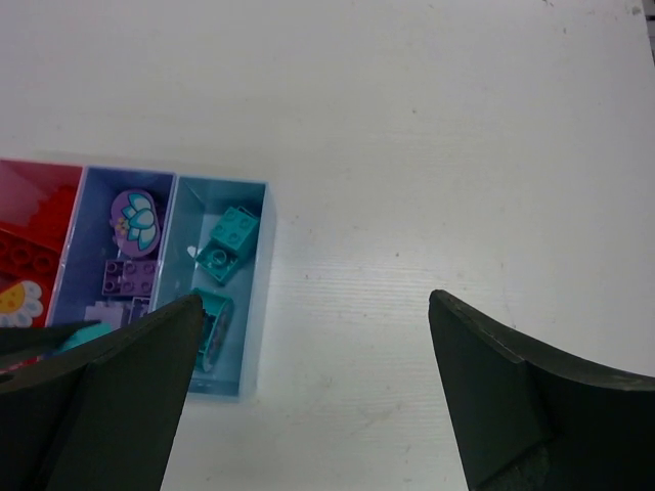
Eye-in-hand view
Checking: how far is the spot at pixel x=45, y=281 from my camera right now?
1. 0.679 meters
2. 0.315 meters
2
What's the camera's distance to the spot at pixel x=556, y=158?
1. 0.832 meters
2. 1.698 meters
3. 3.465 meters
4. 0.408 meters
4
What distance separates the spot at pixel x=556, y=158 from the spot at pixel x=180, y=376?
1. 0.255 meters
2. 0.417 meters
2
